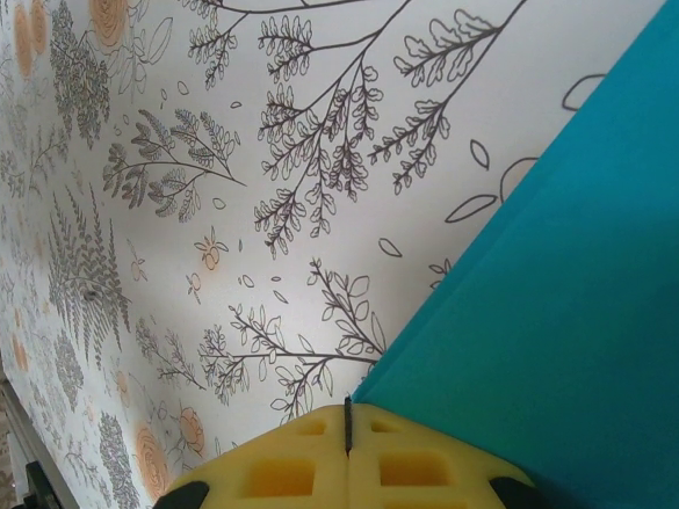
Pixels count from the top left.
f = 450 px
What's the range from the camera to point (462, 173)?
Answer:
7.1 centimeters
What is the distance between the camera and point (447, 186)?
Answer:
7.3 centimeters
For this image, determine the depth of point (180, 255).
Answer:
14.8 centimeters
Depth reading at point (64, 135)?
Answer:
22.9 centimeters
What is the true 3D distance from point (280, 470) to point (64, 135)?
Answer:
22.6 centimeters
